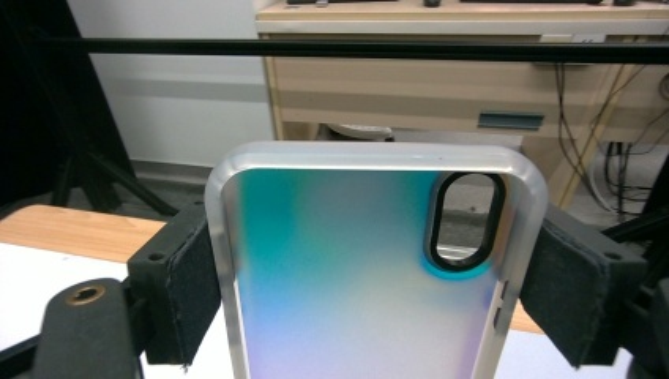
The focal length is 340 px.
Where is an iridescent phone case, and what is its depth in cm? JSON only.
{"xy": [352, 303], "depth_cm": 8.4}
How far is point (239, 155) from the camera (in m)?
0.069
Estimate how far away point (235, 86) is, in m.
1.381
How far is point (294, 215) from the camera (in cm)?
7.3
